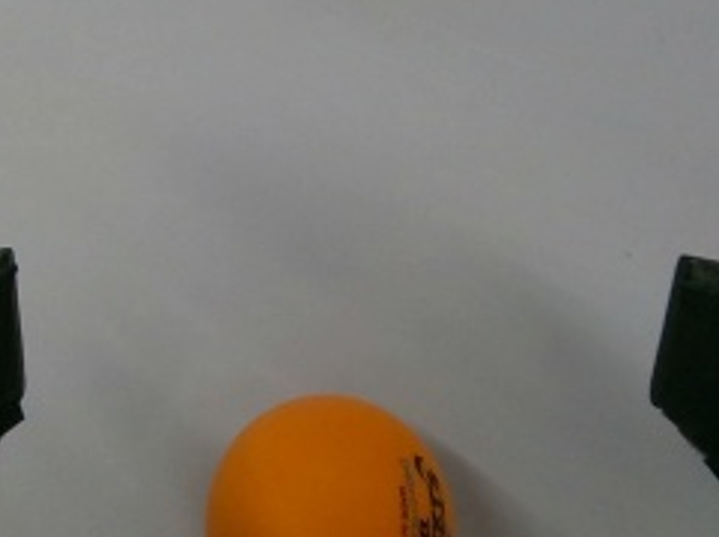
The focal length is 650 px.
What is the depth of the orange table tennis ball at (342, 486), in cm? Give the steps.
Actual size ≈ 3.7 cm
Edges: (213, 486), (446, 486)
Apparent size = 446 - 213 = 233 px
Depth = focal length × actual size / apparent size = 650 × 3.7 / 233 = 10.3 cm
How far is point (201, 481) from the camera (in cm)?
12.9
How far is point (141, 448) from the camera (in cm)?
13.3
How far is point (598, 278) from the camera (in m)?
0.15
